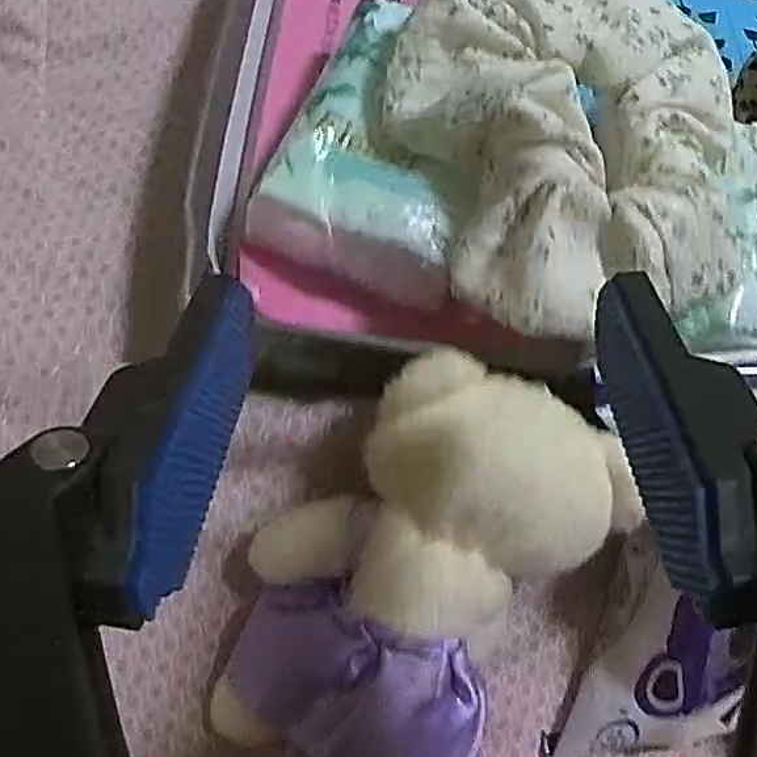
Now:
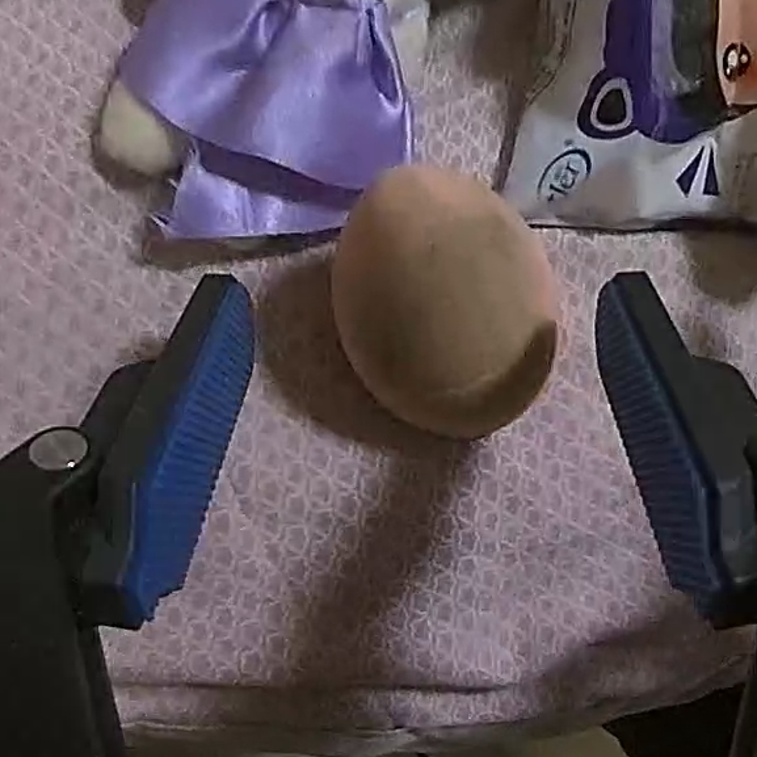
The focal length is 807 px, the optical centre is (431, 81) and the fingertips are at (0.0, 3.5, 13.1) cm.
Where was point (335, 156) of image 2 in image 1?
out of view
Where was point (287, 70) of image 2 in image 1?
[374, 706]
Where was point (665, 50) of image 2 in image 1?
[723, 642]
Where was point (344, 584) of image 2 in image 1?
out of view
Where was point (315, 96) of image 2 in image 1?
[398, 727]
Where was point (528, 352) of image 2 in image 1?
out of view
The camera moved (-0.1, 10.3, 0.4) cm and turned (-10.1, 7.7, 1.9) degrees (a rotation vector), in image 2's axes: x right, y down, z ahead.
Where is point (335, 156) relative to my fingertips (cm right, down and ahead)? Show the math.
Same point in image 1: out of view, so can't triangulate
Depth by eye ≈ 14.1 cm
Right of the camera = (x - centre x) * depth / focal length = (335 - 431) * 14.1 / 807 = -1.7 cm
Down from the camera = (y - centre y) * depth / focal length = (156 - 81) * 14.1 / 807 = 1.3 cm
From the fingertips = (right, down, depth) - fingertips = (-1.7, 1.3, 14.1) - (0.0, 3.5, 13.1) = (-1.7, -2.2, 1.0) cm
Between the fingers? no
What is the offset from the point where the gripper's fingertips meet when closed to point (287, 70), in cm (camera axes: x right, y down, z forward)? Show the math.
Same point in image 1: (374, 706)
Lens distortion: too large to triangulate
Depth by eye ≈ 13.8 cm
Right of the camera = (x - centre x) * depth / focal length = (287 - 431) * 13.8 / 807 = -2.5 cm
Down from the camera = (y - centre y) * depth / focal length = (70 - 81) * 13.8 / 807 = -0.2 cm
From the fingertips = (right, down, depth) - fingertips = (-2.5, -0.2, 13.8) - (0.0, 3.5, 13.1) = (-2.5, -3.7, 0.7) cm
Between the fingers? no
